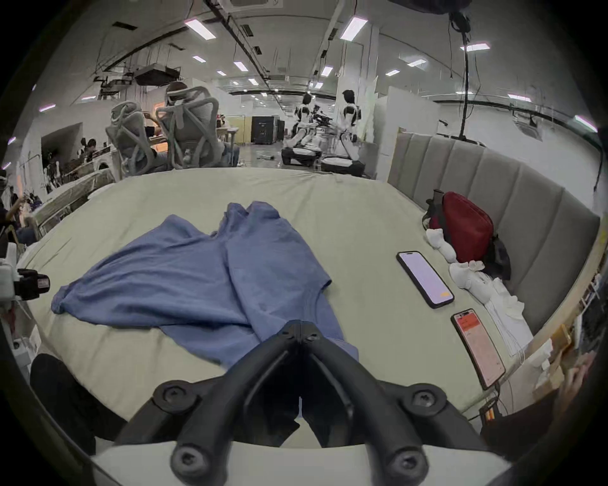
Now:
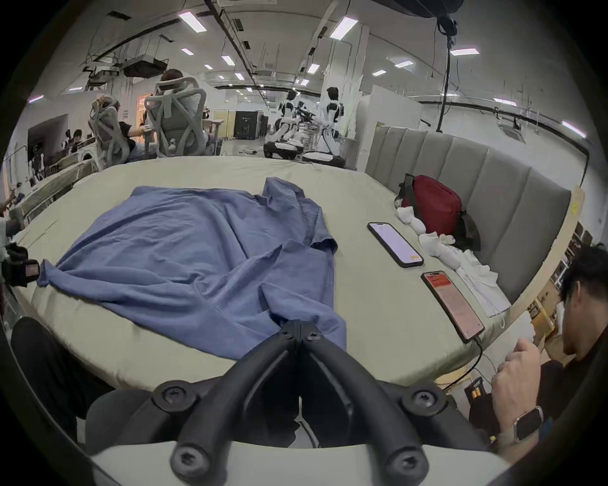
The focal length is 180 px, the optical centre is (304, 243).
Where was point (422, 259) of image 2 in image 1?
[452, 296]
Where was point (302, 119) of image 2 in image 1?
[319, 123]
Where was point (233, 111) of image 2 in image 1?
[249, 117]
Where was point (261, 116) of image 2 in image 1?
[278, 120]
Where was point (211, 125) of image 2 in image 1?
[226, 133]
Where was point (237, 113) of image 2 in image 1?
[254, 118]
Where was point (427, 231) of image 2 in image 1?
[458, 258]
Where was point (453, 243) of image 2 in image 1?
[482, 269]
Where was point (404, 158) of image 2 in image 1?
[430, 170]
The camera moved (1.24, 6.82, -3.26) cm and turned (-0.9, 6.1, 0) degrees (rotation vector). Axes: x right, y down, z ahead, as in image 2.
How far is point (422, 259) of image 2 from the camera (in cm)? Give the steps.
Same point in image 1: (452, 296)
Lens distortion: too large to triangulate
Depth by eye ≈ 34.2 cm
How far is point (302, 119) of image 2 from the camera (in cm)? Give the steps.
Same point in image 1: (319, 123)
Lens distortion: too large to triangulate
Depth by eye ≈ 280.8 cm
